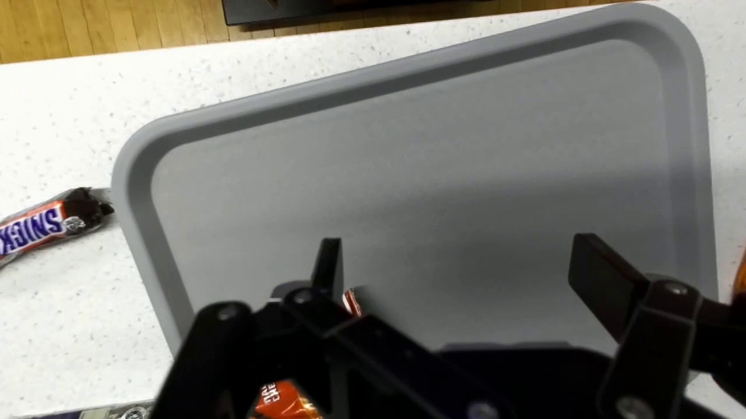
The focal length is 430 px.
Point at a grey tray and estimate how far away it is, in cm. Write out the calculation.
Location: (506, 141)
Edge pixels: (149, 293), (708, 154)
Span in pixels = √((708 - 149)² + (293 - 154)²) = 576 px
Physical span ≈ 40.9 cm
Depth = focal length · physical span / span in pixels = 430 · 40.9 / 576 = 30.5 cm
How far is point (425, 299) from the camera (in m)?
0.334
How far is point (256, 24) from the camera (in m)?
1.114
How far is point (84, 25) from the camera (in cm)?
110.6
